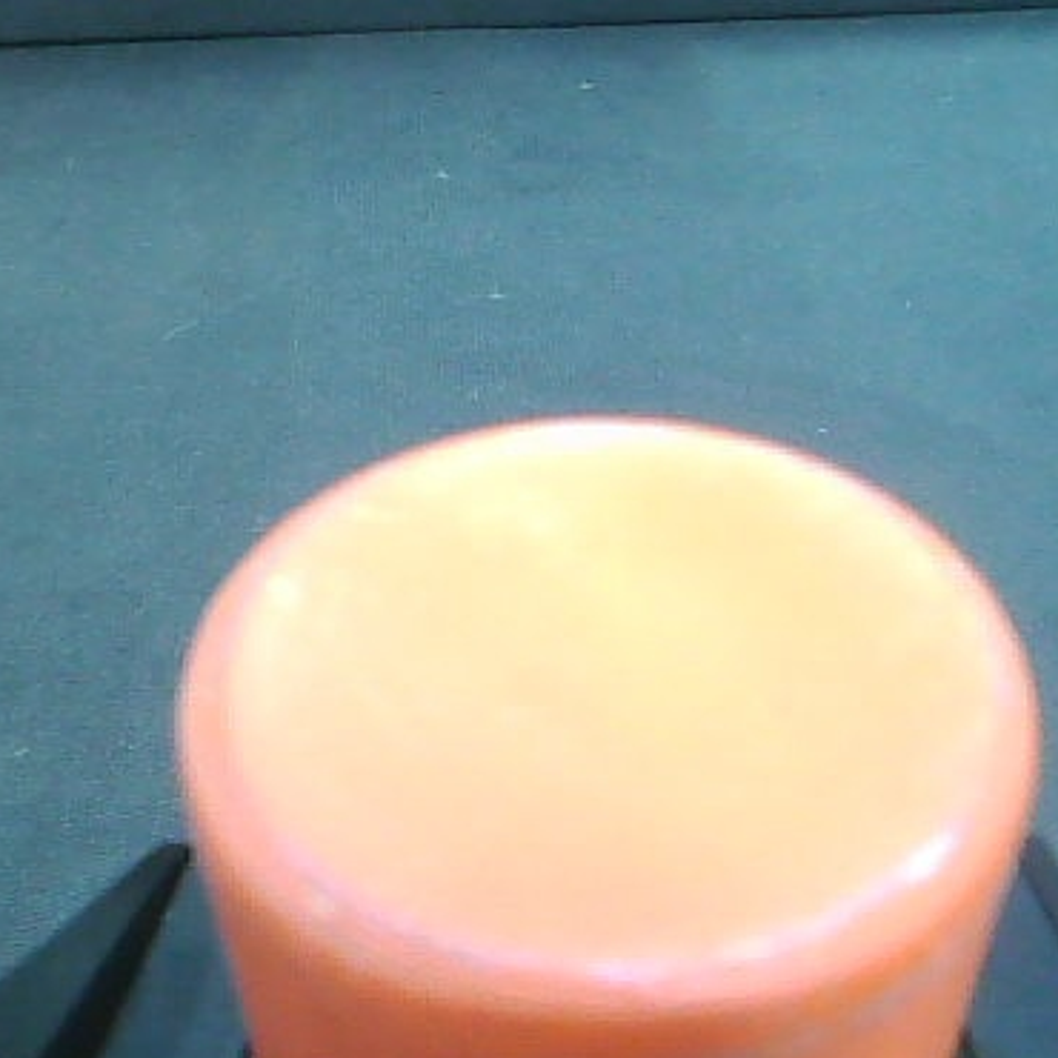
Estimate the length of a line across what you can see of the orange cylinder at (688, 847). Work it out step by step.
Physical size ≈ 4.3 cm
Edge pixels: (195, 847), (1019, 847)
Size in pixels = 1019 - 195 = 824 px
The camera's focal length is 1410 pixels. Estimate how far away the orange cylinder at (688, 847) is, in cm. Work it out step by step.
Depth = focal length * physical size / size in pixels = 1410 * 4.3 / 824 = 7.4 cm
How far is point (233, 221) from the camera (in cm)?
70.3
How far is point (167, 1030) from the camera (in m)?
0.090
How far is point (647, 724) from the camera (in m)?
0.077
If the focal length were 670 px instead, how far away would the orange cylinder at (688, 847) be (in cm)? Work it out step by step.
Depth = focal length * physical size / size in pixels = 670 * 4.3 / 824 = 3.5 cm
